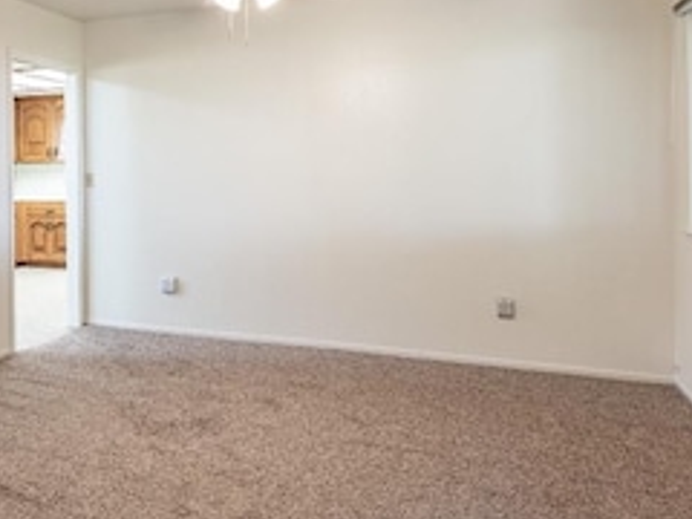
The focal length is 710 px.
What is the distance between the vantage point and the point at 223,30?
15.1ft

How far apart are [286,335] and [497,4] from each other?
241 cm

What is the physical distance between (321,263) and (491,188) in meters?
1.13

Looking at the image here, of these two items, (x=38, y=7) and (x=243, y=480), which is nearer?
(x=243, y=480)

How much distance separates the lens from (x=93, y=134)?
16.1 ft

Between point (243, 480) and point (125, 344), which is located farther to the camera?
point (125, 344)

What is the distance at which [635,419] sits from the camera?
369 centimetres

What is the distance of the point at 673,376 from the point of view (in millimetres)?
4281

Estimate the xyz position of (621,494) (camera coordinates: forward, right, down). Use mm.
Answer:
(2859, 908, 793)

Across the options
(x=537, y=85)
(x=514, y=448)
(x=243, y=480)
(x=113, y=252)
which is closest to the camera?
(x=243, y=480)

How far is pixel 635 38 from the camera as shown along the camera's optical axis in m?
4.08

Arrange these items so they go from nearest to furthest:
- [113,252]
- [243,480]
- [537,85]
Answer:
[243,480]
[537,85]
[113,252]

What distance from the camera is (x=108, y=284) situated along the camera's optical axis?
199 inches

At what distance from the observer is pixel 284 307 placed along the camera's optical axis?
4.78 m

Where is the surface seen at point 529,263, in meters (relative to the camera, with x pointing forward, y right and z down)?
(4.39, 0.98, -0.01)

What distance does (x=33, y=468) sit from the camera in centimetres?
269

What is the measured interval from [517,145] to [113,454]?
279 centimetres

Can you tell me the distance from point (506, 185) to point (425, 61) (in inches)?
34.0

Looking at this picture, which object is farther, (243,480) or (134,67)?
(134,67)

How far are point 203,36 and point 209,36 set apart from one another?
4cm

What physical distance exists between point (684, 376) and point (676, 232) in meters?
0.73

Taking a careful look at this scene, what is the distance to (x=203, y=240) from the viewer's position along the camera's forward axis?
191 inches

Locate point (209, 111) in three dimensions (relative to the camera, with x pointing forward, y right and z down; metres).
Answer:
(4.71, -0.96, -1.03)
